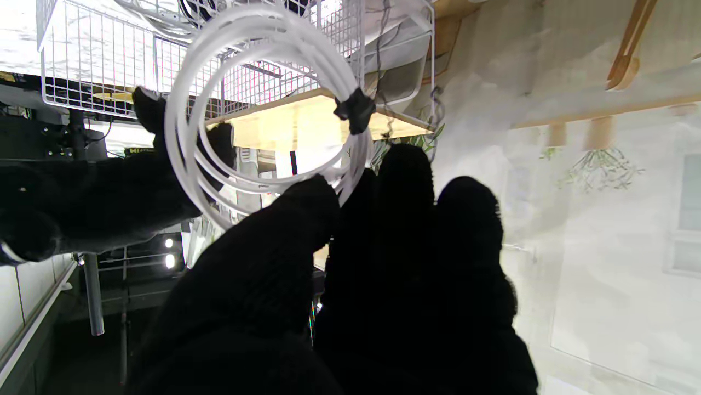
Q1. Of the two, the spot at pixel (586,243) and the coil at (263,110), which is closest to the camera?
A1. the coil at (263,110)

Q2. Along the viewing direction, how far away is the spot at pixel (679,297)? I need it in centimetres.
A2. 35.9 cm

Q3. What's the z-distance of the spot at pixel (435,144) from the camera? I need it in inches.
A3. 27.6 in

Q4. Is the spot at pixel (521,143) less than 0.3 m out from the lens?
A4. no

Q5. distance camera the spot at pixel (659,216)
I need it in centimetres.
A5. 38.2 cm

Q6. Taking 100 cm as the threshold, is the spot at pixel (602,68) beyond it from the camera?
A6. no

